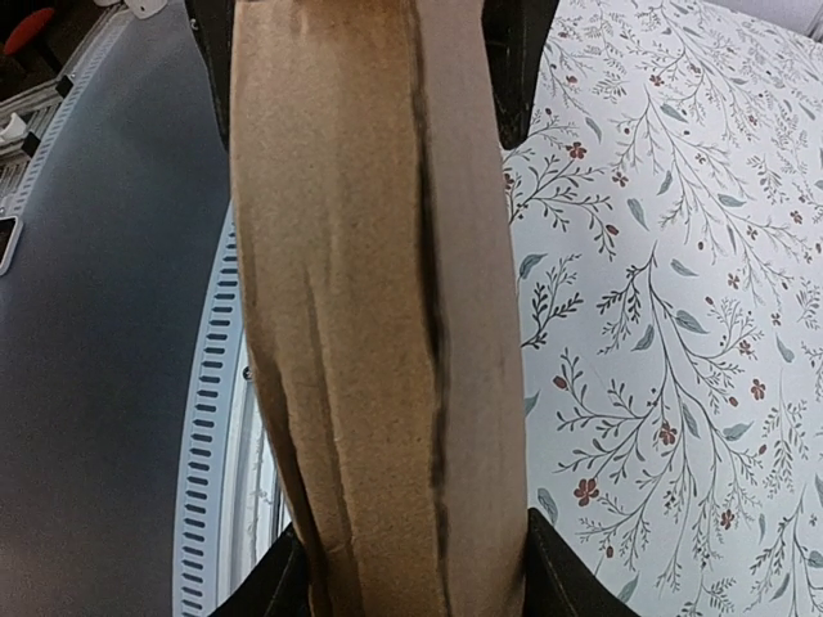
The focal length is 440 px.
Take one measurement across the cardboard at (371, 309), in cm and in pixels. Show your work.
Real size ≈ 4.9 cm
Endpoints: (246, 321), (513, 296)
Size in pixels = √((513 - 246)² + (321 - 296)²) = 268 px
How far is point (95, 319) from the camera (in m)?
0.329
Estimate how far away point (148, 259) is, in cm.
34.4
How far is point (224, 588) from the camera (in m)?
0.249
